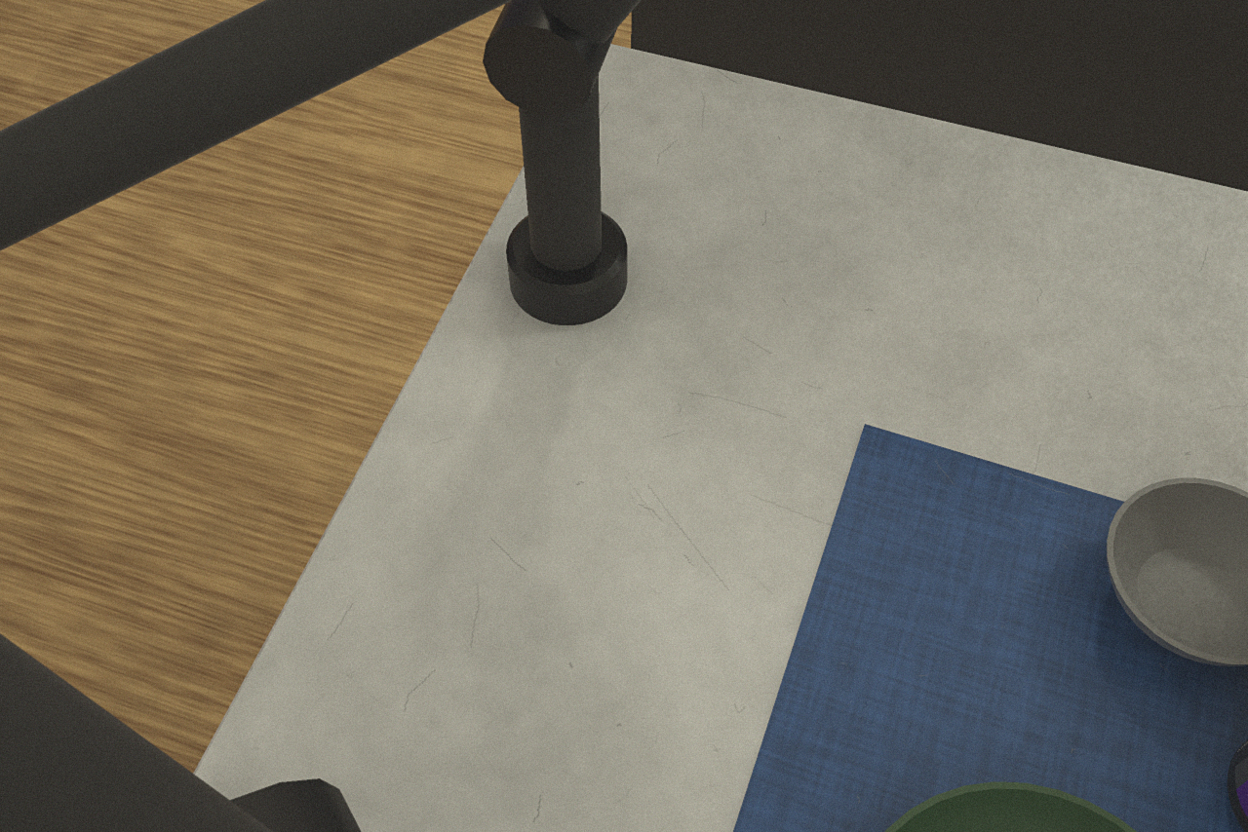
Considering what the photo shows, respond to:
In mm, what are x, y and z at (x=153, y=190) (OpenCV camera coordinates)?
(-634, -304, 1727)

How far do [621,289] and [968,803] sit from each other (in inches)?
13.23

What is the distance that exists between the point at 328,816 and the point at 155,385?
1232 mm

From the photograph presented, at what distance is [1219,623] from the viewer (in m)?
0.625

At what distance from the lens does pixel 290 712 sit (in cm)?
60.5

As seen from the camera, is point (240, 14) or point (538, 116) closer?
point (240, 14)

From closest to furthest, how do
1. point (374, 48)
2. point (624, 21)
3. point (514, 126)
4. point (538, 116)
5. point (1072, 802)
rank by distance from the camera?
point (374, 48) → point (1072, 802) → point (538, 116) → point (514, 126) → point (624, 21)

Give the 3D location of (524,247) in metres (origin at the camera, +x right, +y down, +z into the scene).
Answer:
(-0.056, -0.095, 0.721)

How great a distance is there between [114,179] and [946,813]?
0.430m

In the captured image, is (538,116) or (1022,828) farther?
(538,116)

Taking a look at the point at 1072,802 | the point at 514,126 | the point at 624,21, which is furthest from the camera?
the point at 624,21

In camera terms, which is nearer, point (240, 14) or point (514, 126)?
point (240, 14)

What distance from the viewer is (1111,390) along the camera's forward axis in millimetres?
709

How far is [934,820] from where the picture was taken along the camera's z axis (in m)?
0.548

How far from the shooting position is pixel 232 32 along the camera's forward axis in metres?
0.491

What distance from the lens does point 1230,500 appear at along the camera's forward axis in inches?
25.04

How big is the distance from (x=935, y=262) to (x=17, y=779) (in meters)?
0.637

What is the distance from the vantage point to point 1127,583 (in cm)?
63.2

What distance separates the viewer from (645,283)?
0.752m

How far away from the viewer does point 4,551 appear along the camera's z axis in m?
1.420

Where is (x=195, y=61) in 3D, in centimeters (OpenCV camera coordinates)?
(-16.4, -13.5, 49.0)

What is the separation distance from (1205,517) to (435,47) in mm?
1493

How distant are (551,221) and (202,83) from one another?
0.228 m
